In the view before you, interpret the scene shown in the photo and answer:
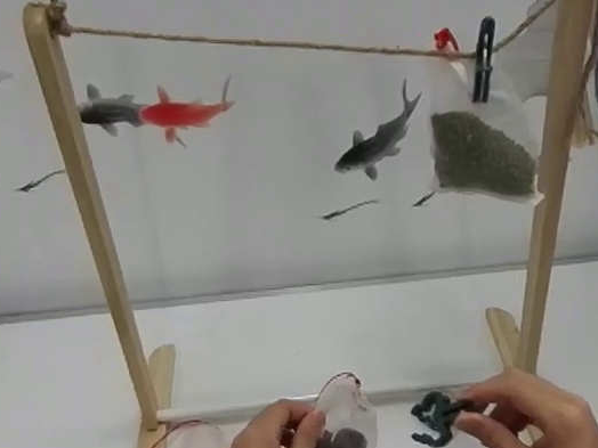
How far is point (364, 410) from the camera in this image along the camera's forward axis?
1.738ft

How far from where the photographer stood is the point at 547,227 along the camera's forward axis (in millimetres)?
519

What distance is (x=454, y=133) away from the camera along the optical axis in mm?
463

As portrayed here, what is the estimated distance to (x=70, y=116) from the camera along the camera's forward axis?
1.343ft

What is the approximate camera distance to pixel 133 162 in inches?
29.42

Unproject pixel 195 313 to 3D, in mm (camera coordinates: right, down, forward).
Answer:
(-138, 120, 797)

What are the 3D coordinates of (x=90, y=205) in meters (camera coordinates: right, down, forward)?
(-0.156, -0.013, 0.456)

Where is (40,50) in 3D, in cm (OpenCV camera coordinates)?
(-15.5, -10.3, 37.6)

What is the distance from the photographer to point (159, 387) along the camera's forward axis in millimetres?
707

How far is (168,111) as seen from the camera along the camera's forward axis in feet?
2.35

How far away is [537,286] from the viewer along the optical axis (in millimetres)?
568

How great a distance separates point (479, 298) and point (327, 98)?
339mm

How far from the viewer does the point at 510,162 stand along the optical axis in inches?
17.74
